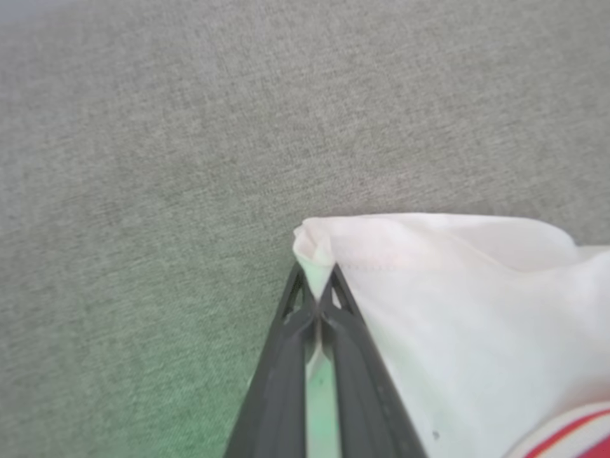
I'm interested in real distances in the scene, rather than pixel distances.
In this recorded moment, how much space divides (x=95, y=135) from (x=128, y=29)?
0.153 feet

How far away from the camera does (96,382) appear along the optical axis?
0.12 m

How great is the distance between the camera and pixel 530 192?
124 mm

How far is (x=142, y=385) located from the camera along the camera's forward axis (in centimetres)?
12.1

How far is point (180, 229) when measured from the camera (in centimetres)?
12.3

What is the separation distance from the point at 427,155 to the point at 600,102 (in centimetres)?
8.3

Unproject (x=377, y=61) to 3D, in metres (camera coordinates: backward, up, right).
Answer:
(-0.126, 0.070, 0.030)

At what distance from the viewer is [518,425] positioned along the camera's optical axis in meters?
0.10

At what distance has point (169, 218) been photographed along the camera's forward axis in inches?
4.86

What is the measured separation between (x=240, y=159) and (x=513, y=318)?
11.8 centimetres

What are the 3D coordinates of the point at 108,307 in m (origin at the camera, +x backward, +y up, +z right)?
(-0.122, -0.030, -0.075)

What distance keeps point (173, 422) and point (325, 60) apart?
6.06 inches

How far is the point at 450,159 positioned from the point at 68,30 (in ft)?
0.55

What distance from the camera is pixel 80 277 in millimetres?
123

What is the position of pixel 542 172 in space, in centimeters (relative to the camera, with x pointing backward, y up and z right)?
(-12.4, 2.4, 10.1)

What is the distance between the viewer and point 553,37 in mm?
125

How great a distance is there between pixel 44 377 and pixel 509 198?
0.645ft

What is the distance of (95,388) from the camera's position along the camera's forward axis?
0.397ft
